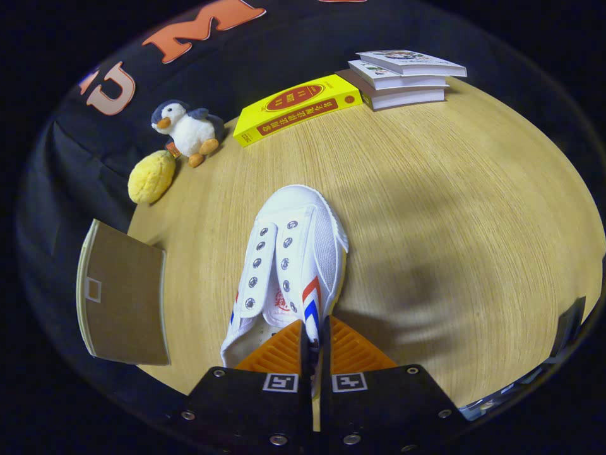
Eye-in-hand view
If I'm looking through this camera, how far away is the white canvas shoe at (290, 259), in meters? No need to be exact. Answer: I'd estimate 0.15 m.
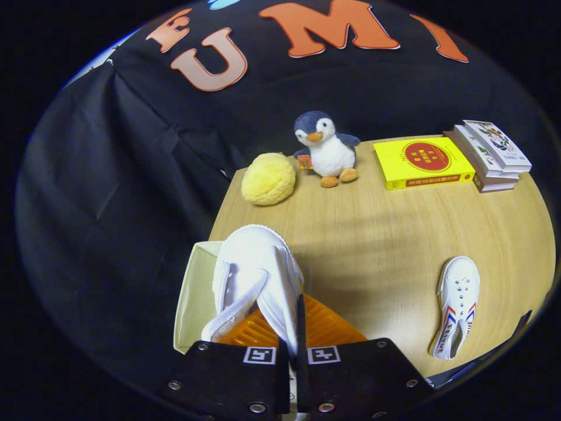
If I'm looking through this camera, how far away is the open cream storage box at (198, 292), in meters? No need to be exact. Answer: I'd estimate 0.33 m.
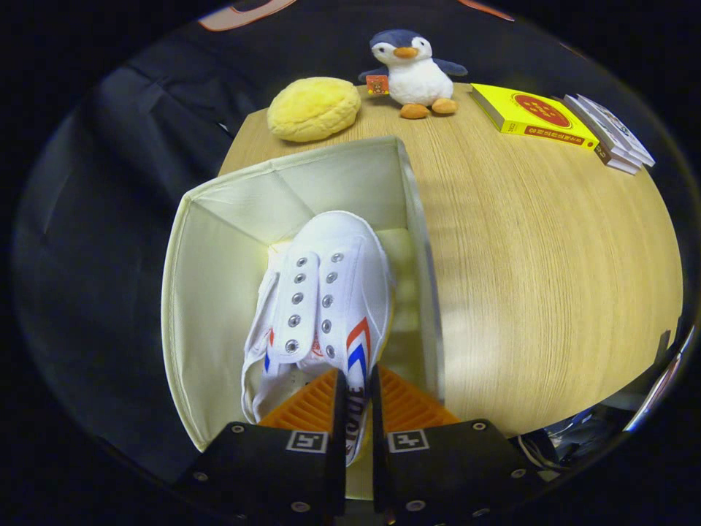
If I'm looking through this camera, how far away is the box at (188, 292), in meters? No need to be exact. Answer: I'd estimate 0.18 m.
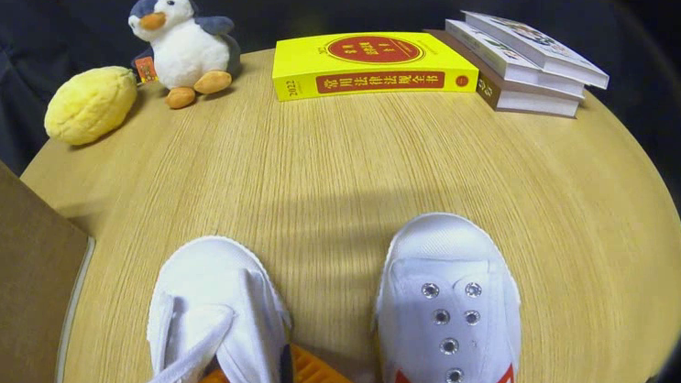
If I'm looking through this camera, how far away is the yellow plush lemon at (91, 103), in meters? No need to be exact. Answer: I'd estimate 0.31 m.
